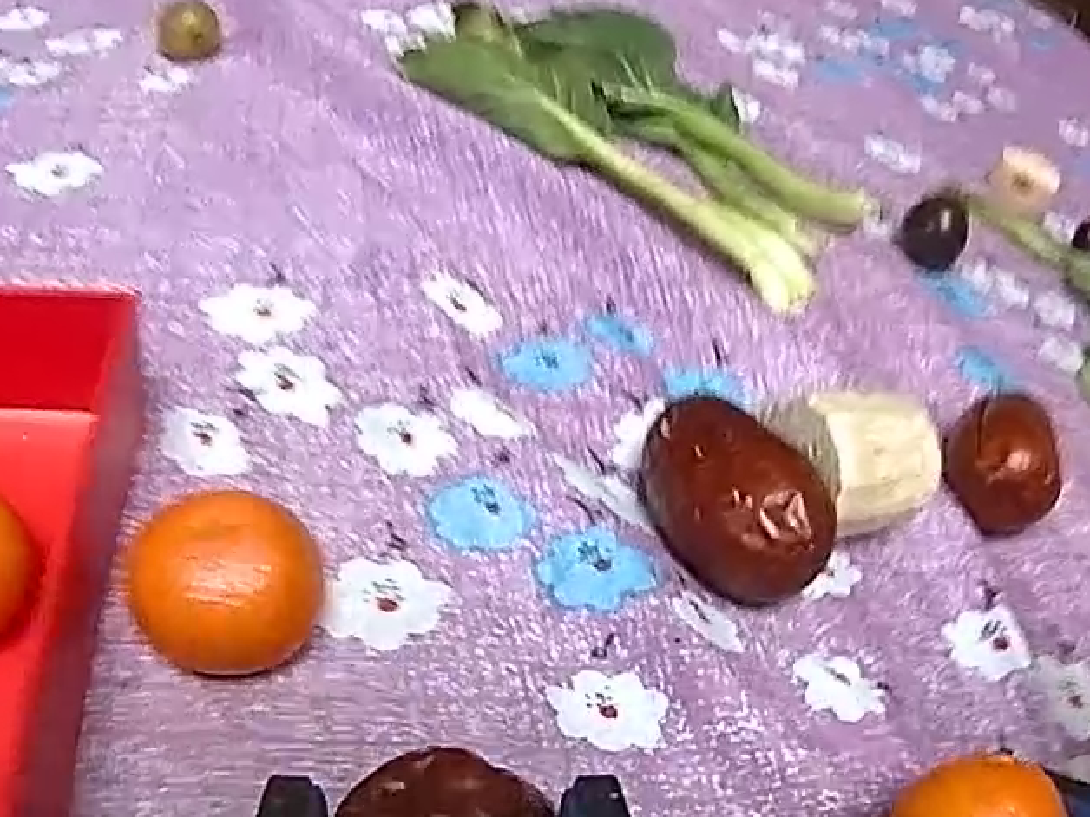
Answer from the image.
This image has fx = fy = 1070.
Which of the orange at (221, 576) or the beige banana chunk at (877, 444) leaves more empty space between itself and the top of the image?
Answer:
the orange
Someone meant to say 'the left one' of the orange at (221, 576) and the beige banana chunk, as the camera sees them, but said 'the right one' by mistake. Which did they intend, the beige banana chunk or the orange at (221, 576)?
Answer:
the orange
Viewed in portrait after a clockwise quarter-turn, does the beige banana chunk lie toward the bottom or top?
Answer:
bottom
